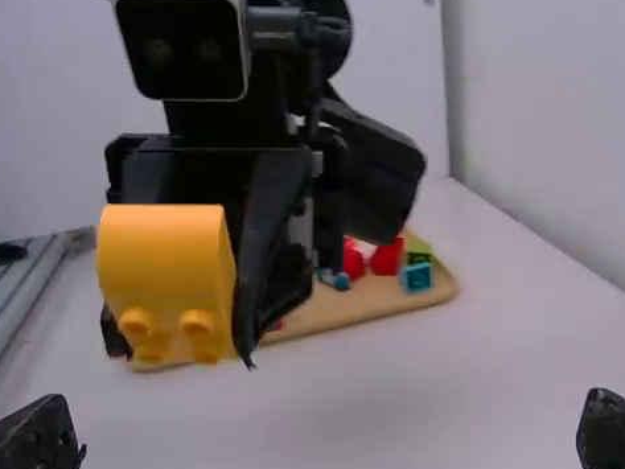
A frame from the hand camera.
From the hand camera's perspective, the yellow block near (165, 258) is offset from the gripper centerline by 0.01 meters up.
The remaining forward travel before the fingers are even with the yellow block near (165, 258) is 0.04 meters.
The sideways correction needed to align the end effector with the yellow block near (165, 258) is 0.04 meters to the left.
